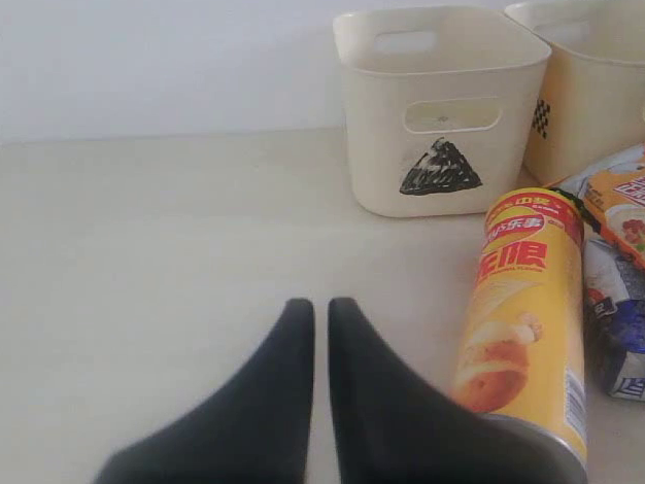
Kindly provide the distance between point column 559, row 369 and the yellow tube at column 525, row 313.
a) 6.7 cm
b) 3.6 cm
b) 3.6 cm
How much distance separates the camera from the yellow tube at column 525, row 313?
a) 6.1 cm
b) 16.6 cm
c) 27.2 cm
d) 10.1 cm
c) 27.2 cm
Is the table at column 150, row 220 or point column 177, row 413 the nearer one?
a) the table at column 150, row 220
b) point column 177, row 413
b) point column 177, row 413
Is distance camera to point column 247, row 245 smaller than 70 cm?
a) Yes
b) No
a) Yes
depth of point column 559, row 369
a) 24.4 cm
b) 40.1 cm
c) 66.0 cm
a) 24.4 cm
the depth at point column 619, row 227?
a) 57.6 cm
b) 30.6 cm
b) 30.6 cm
